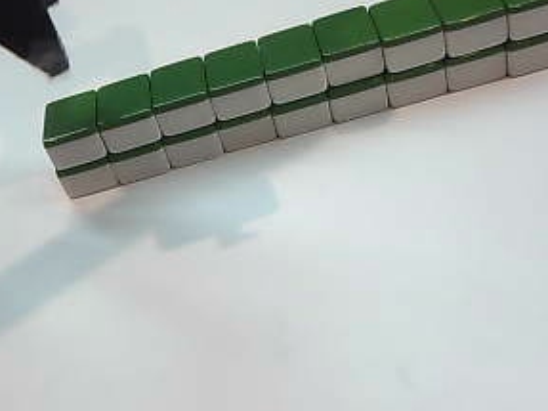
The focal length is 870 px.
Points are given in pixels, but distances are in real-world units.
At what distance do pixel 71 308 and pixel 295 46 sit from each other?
0.19 m

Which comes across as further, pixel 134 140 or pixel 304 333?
pixel 134 140

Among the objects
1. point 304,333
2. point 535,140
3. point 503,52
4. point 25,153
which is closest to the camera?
point 304,333

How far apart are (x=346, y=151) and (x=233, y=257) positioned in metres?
0.09

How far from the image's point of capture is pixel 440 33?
1.566 feet

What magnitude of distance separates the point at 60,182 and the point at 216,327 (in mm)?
156

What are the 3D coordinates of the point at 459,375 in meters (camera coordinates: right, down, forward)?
(0.075, 0.069, 0.358)

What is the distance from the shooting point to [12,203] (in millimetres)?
525

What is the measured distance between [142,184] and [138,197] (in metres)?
0.01

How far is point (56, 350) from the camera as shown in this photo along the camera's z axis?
0.42m

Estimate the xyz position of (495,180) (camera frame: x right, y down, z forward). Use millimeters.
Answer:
(109, -12, 440)

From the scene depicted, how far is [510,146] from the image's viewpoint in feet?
1.50

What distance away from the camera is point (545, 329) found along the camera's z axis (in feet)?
1.20

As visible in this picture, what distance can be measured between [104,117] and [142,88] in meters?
0.03

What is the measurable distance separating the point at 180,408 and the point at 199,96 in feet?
0.60

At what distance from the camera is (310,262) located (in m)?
0.43

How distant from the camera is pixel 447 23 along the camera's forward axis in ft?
1.56

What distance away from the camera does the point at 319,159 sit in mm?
486

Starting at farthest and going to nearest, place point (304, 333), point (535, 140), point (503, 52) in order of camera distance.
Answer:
point (503, 52) → point (535, 140) → point (304, 333)

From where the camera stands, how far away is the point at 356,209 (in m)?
0.45

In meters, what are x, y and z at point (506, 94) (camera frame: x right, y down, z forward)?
(0.127, -0.060, 0.490)

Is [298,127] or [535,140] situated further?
[298,127]

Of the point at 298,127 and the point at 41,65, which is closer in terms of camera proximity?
the point at 41,65
